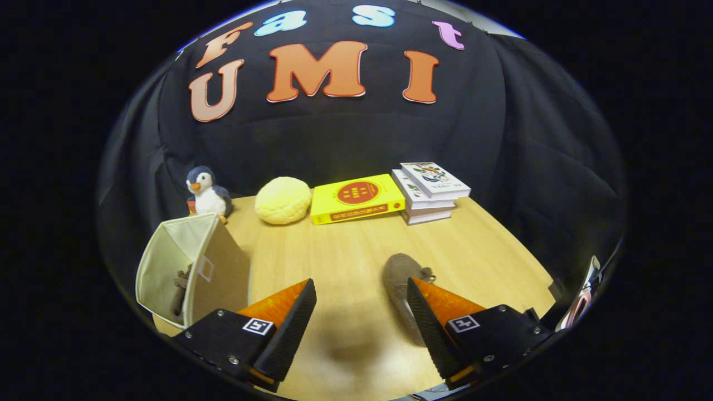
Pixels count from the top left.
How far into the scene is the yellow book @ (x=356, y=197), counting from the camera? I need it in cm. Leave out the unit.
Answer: 52.7
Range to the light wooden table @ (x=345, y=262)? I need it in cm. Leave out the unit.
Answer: 39.2
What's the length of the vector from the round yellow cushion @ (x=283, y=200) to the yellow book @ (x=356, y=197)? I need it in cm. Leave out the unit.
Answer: 20.7
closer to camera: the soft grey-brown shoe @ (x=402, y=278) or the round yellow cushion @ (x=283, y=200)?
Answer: soft grey-brown shoe
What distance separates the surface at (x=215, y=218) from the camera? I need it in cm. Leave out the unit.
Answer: 25.8
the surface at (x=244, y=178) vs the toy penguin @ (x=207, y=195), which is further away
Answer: surface at (x=244, y=178)
